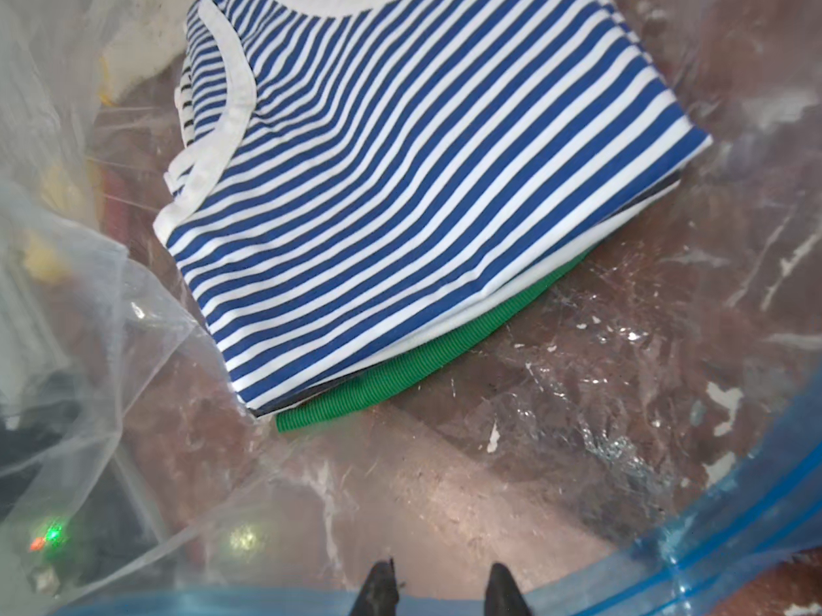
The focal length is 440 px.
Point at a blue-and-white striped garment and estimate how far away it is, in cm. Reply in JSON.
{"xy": [438, 136], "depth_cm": 17.7}
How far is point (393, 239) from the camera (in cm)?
18.5
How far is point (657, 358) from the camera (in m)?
0.166
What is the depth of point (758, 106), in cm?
16.2
